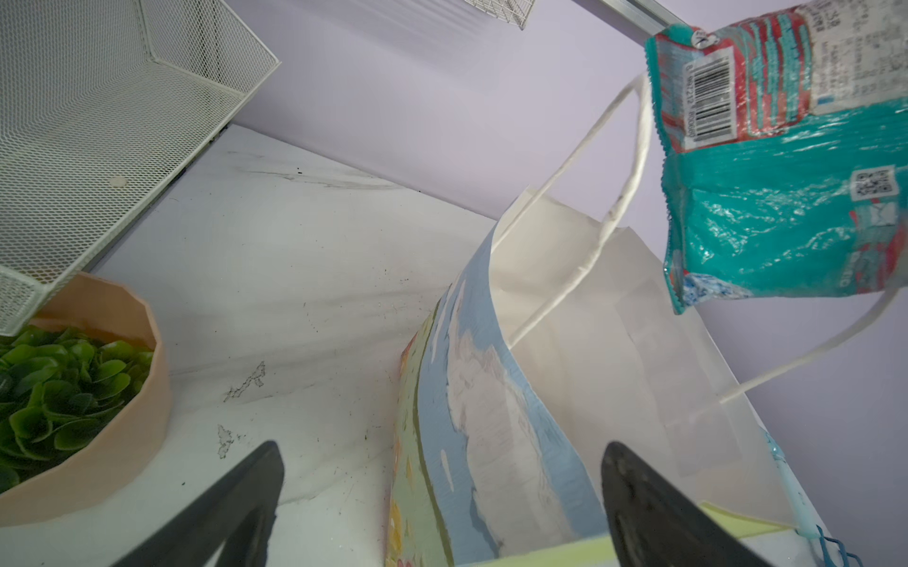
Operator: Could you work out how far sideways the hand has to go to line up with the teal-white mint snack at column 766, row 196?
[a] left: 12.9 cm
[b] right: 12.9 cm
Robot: b
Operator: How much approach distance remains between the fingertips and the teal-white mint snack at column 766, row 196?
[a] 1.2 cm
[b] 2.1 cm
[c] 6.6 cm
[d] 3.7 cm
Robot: c
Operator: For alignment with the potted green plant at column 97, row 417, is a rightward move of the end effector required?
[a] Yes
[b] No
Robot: b
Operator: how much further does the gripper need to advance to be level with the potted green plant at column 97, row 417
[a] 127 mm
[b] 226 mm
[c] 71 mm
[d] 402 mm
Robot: c
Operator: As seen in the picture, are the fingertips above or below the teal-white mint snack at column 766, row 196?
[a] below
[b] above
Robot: a
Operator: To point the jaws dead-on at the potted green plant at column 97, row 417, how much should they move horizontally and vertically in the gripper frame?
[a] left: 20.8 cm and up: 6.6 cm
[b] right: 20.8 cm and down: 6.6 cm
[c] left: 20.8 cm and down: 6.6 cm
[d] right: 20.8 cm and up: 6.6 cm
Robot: c
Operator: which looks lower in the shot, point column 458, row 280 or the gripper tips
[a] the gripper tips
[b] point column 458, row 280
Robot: a
